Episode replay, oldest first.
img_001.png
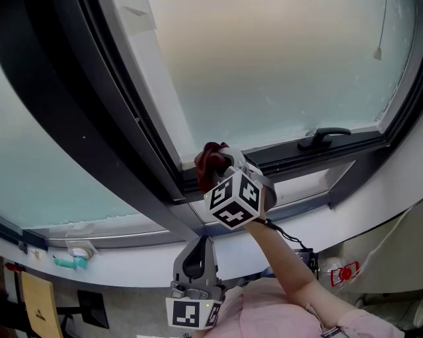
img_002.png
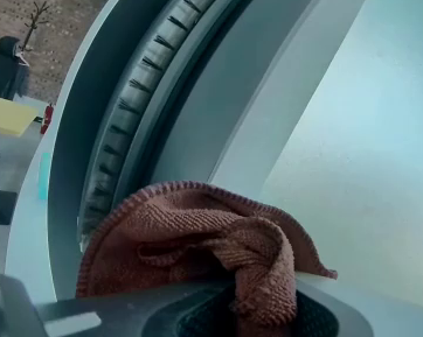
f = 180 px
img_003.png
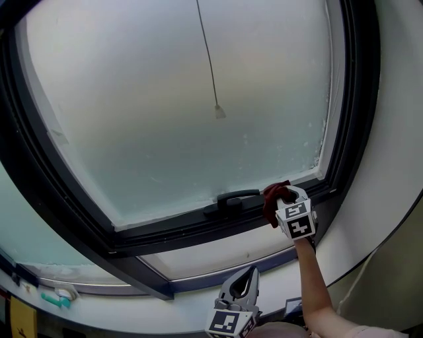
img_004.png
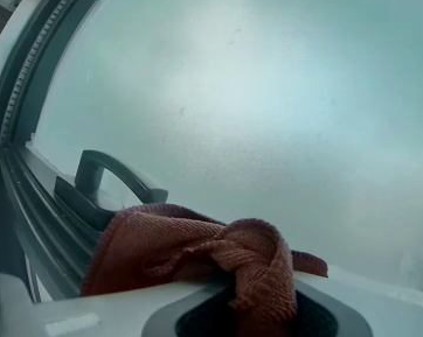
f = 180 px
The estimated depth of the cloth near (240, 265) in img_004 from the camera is 7.3 cm.
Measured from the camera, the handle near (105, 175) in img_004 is 18.5 cm away.
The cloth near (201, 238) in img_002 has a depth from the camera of 8.6 cm.
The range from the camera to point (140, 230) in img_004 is 9.1 cm.
